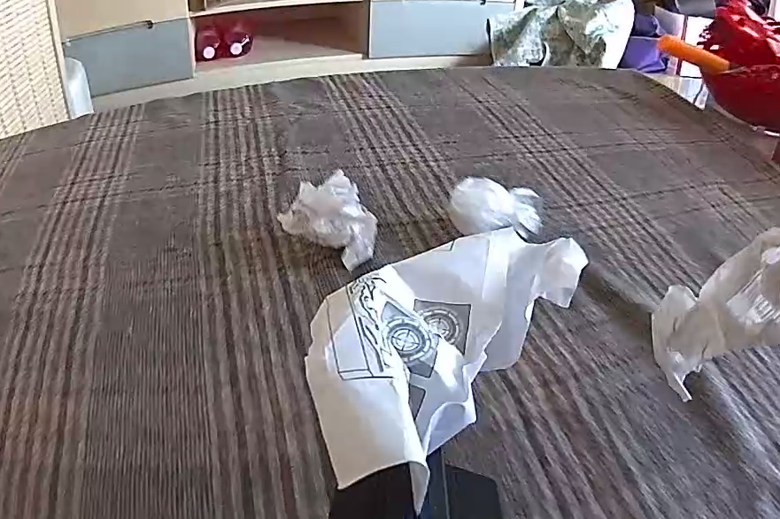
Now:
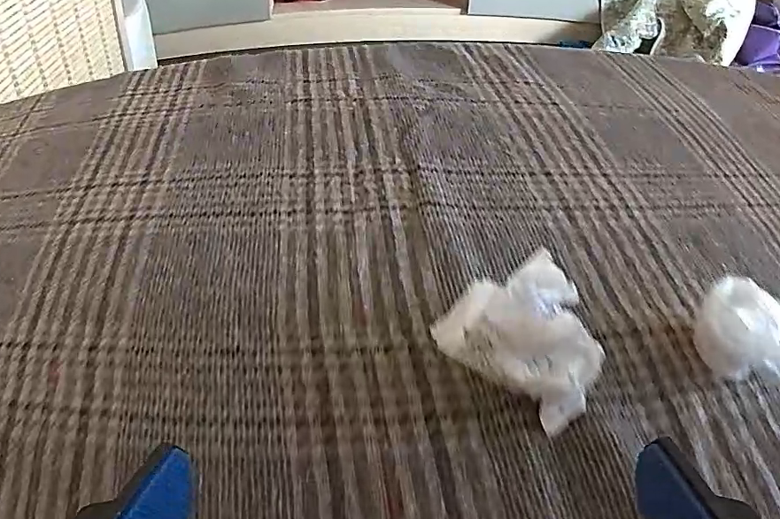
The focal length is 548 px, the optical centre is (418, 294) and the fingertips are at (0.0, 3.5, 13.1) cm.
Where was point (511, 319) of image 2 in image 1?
[317, 201]
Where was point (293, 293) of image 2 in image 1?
[205, 221]
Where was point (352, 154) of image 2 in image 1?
[244, 149]
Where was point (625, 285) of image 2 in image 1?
[414, 200]
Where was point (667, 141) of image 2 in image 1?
[471, 121]
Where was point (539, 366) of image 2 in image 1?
[333, 224]
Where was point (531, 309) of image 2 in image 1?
[330, 195]
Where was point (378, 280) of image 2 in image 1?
[255, 209]
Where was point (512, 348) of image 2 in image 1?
[318, 216]
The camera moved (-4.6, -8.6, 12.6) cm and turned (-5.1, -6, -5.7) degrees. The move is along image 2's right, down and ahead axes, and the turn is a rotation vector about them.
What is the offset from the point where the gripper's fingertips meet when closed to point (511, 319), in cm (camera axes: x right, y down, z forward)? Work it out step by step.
Match in image 1: (317, 201)
Lens distortion: small
With the camera's turn undone = (317, 201) rotated by (5.1, 6, 5.7) degrees = (386, 145)
Disparity in y = 145 - 319 = -174 px
Pixels from centre = 145 - 294 = -149 px
Depth = (focal length * move down - pixels from centre * move ahead) / disparity = (548 * (-8.6) - (-149) * 12.6) / (-174) = (-4712.8 - (-1877.4)) / (-174) = -2835.4 / (-174) = 16.3 cm
Right of the camera = (x - centre x) * depth / focal length = (511 - 418) * 16.3 / 548 = 2.8 cm
Down from the camera = (y - centre y) * depth / focal length = (319 - 294) * 16.3 / 548 = 0.7 cm
From the fingertips = (right, down, depth) - fingertips = (2.8, 0.7, 16.3) - (0.0, 3.5, 13.1) = (2.8, -2.8, 3.2) cm
Between the fingers? no
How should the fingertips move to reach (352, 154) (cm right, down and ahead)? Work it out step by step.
Match in image 1: (244, 149)
Lens distortion: too large to triangulate
Estimated depth: about 26.9 cm
Right of the camera: about -3.3 cm
Down from the camera: about -7.1 cm
From the fingertips = (right, down, depth) - fingertips = (-3.3, -7.1, 26.9) - (0.0, 3.5, 13.1) = (-3.3, -10.6, 13.8) cm
Between the fingers? no
